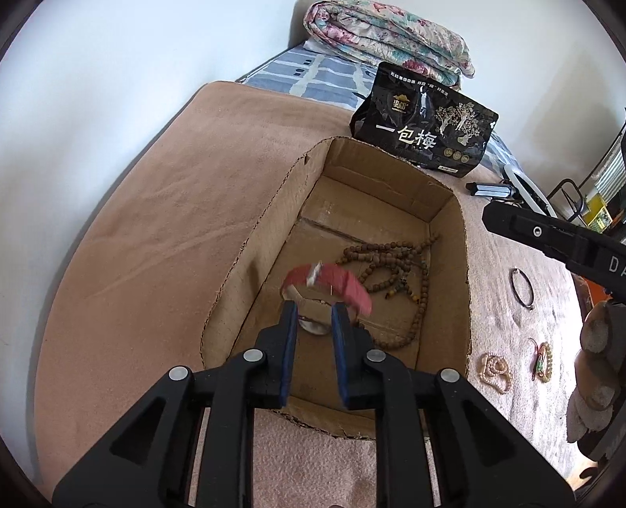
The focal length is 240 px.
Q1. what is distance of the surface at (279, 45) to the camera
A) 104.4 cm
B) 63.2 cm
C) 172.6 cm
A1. B)

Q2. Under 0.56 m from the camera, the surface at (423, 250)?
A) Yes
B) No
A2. A)

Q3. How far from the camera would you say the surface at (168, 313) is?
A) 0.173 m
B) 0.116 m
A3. A)

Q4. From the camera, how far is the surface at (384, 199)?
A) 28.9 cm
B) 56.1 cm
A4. A)

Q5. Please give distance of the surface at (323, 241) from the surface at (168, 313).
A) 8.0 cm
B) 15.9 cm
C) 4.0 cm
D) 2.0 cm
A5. B)

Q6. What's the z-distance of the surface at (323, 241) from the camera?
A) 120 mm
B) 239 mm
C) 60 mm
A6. B)

